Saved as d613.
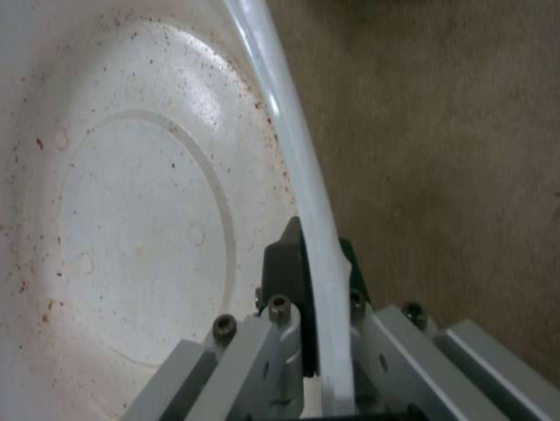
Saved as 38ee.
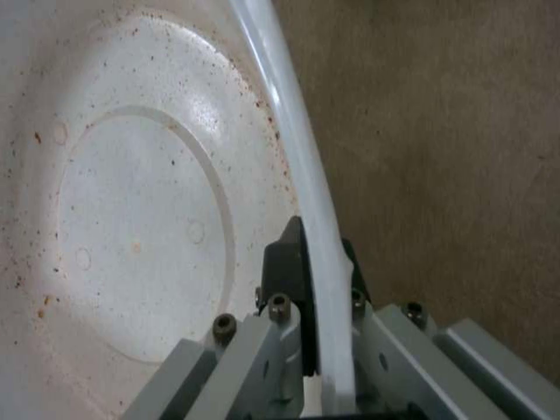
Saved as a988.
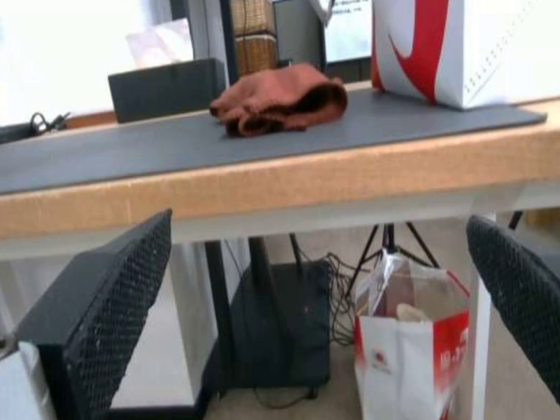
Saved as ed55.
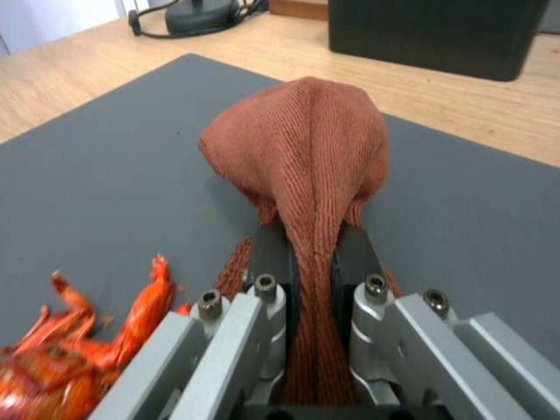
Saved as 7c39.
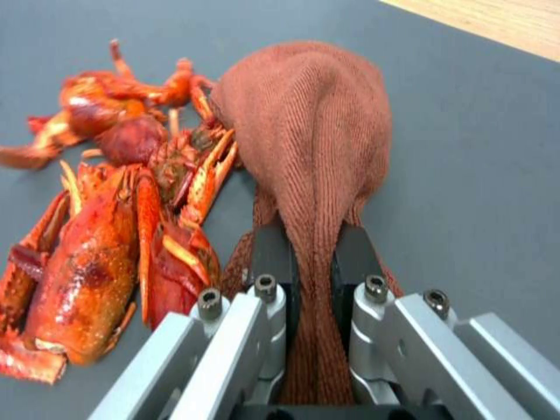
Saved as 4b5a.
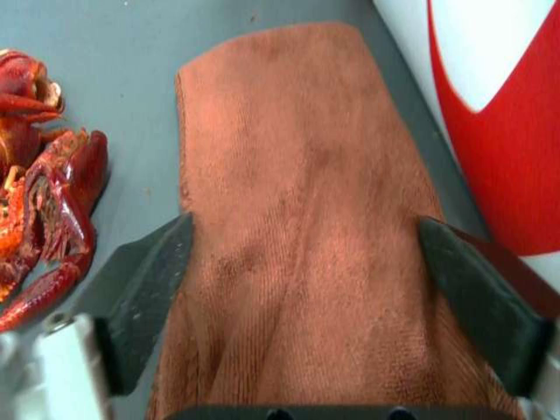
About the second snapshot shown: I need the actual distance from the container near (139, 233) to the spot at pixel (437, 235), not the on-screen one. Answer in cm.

67.6 centimeters

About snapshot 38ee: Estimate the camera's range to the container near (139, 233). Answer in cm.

18.4 centimeters

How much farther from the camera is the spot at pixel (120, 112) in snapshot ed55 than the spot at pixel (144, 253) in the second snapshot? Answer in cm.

15.2 centimeters

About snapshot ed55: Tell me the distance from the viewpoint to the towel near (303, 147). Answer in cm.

12.2 centimeters

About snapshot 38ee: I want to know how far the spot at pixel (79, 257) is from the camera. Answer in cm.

19.2 centimeters

